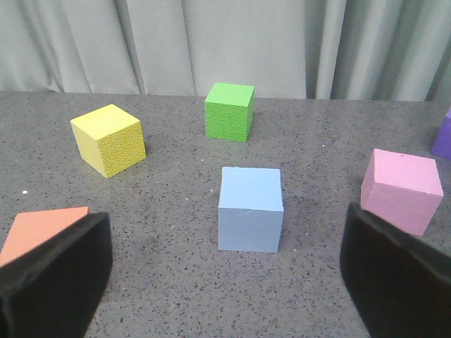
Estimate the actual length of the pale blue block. 8.3 cm.
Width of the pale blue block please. 5.8 cm.
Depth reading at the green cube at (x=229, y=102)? 46.9 cm.
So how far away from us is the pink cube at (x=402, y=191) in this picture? 34.0 cm.
